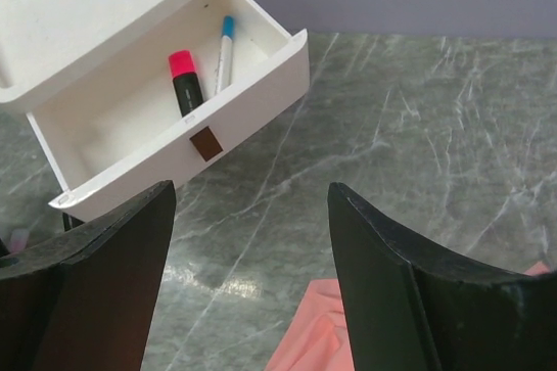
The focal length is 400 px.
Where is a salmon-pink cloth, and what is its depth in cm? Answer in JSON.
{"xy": [311, 358], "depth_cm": 42.4}
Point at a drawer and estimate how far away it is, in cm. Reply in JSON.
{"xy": [113, 133], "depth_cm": 43.0}
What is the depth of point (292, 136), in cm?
57.5
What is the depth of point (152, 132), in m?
0.423
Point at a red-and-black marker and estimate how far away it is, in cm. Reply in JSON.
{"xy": [181, 63], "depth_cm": 43.7}
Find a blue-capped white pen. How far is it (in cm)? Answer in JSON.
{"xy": [225, 65], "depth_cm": 43.8}
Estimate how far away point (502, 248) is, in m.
0.459
